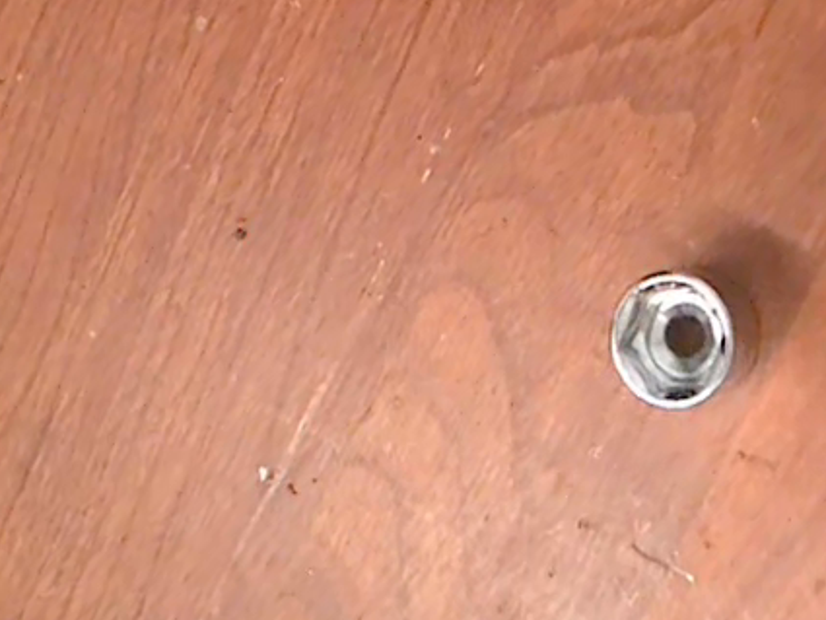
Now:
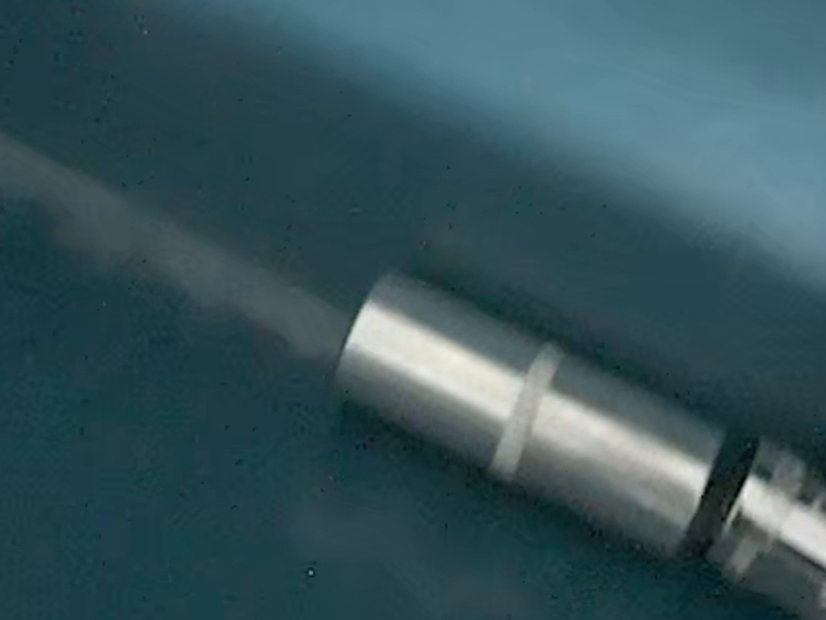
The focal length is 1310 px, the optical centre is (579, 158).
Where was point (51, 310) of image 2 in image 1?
out of view
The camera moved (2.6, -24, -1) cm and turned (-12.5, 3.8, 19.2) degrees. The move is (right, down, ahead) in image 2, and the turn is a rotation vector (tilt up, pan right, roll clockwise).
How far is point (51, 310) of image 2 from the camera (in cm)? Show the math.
Same point in image 1: out of view, so can't triangulate
Depth by eye ≈ 17.1 cm
